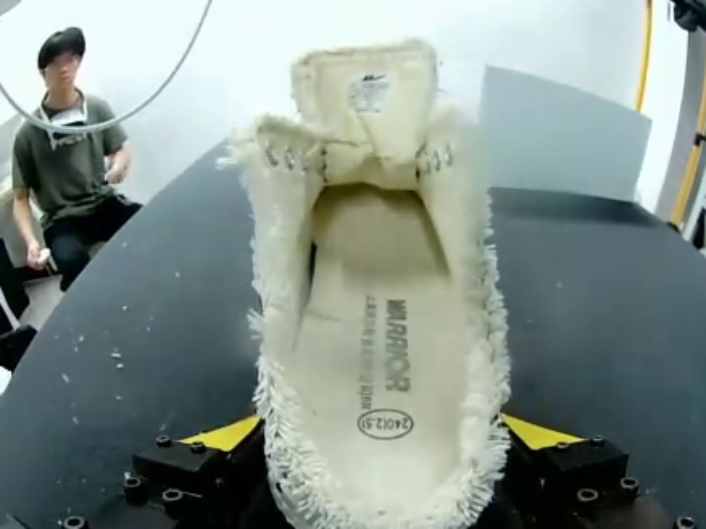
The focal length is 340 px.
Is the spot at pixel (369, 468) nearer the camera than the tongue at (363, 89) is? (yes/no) yes
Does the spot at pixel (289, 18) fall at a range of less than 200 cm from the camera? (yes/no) yes
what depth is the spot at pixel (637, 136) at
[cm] 32.7 cm
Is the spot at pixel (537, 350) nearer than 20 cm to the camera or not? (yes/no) yes
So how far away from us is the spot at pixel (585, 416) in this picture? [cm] 11.2 cm
